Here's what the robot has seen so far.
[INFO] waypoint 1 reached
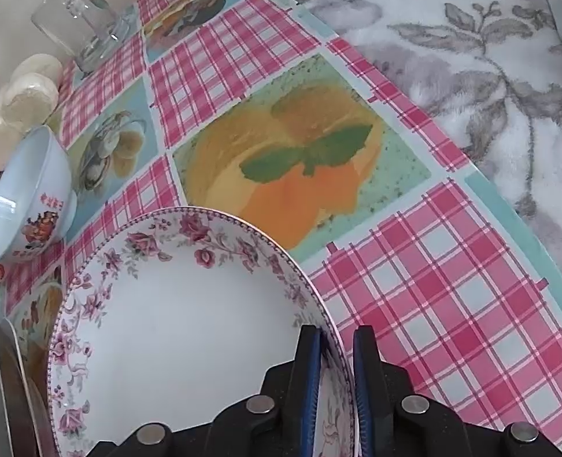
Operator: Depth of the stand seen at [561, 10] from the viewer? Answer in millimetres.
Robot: The stand seen at [561, 10] sits about 147 millimeters away.
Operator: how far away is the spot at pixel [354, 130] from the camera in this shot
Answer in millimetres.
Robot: It's 172 millimeters away.
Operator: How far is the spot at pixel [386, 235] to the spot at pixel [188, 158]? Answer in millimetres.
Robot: I get 132 millimeters.
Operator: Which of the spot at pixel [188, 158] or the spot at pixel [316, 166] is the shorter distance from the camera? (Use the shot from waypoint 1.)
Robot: The spot at pixel [316, 166] is closer to the camera.
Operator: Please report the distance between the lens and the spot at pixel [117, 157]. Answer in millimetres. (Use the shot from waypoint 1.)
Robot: The camera is 254 millimeters from the spot at pixel [117, 157].
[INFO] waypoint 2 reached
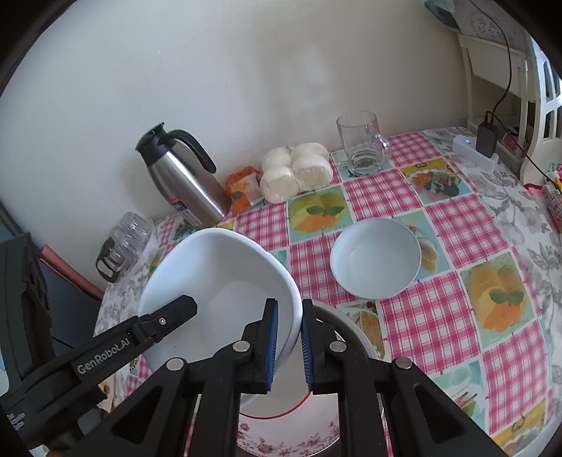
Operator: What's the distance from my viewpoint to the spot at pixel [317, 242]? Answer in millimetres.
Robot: Approximately 358 millimeters.
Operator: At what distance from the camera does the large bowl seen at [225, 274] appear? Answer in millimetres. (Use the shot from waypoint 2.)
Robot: Roughly 159 millimeters from the viewpoint.
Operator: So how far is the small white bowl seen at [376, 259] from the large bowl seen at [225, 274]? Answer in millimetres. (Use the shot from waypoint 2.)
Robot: I'd say 200 millimeters.
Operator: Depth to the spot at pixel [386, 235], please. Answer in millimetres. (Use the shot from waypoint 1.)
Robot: About 145 millimeters.
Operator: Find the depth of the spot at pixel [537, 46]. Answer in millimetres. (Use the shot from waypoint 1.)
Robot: About 145 millimeters.
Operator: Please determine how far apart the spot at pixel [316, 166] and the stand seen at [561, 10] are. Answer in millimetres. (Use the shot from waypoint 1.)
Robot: It's about 203 millimeters.
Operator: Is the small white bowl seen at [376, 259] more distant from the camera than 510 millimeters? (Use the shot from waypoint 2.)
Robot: no
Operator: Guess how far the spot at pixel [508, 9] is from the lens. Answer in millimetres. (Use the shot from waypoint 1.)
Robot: Looks like 164 millimeters.
